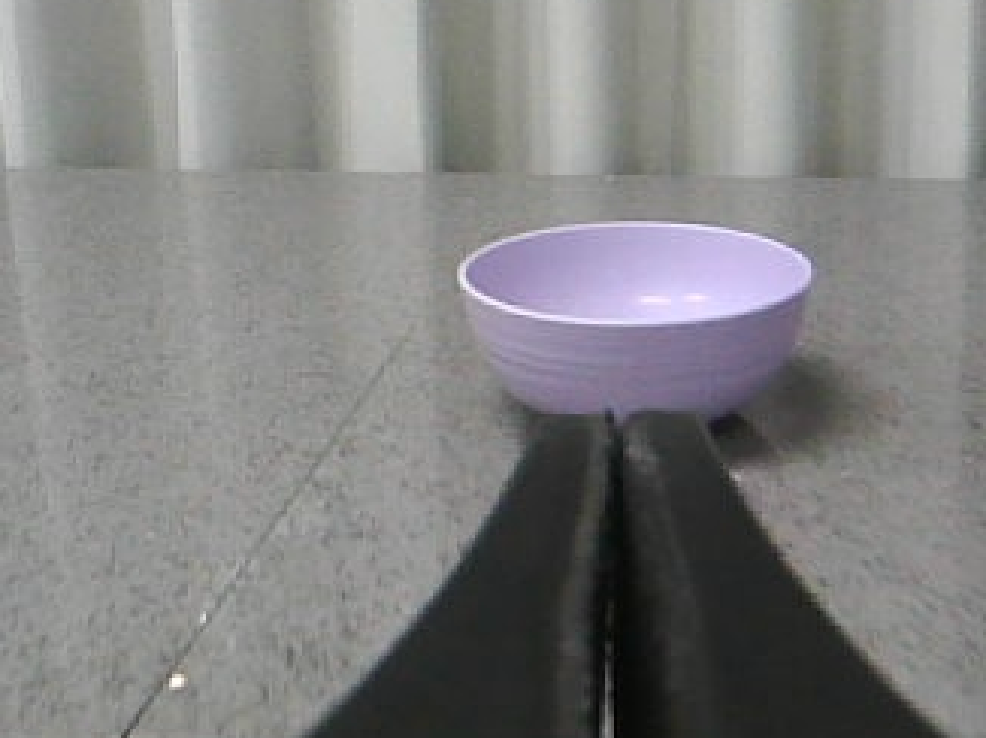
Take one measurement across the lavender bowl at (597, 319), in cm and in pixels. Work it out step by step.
Actual span ≈ 11.6 cm
Endpoints: (470, 319), (799, 319)
Apparent span = 799 − 470 = 329 px
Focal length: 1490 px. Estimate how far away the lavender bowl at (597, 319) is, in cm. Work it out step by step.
Distance = focal length × actual span ÷ apparent span = 1490 × 11.6 ÷ 329 = 52.5 cm
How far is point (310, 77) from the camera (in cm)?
103.6
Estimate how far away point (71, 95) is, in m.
1.03
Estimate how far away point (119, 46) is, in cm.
104.8
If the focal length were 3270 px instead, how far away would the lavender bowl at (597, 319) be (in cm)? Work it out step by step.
Distance = focal length × actual span ÷ apparent span = 3270 × 11.6 ÷ 329 = 115.3 cm
